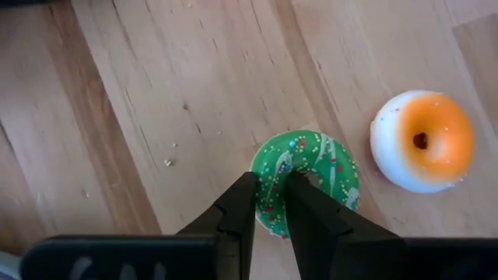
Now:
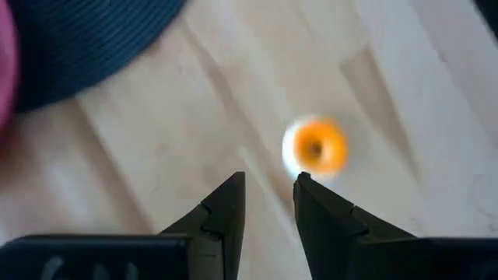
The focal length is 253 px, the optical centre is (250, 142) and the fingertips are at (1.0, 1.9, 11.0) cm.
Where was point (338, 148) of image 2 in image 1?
[464, 143]
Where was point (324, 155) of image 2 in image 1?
[436, 150]
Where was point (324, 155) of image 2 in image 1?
[436, 151]
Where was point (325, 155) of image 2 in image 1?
[439, 150]
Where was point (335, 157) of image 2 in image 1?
[457, 155]
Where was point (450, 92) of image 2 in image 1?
out of view
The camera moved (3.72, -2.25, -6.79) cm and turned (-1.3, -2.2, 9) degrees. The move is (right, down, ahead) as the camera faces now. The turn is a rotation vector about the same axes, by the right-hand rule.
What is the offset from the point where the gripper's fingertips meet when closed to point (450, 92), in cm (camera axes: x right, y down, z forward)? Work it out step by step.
Match in image 1: out of view, so can't triangulate
Depth ≈ 19.5 cm
Right of the camera ≈ 15.7 cm
Down from the camera ≈ -3.9 cm
Offset = (right, down, depth) - fingertips = (15.7, -3.9, 19.5) - (1.0, 1.9, 11.0) = (14.7, -5.8, 8.5) cm
Would the fingertips close on that exact spot? no
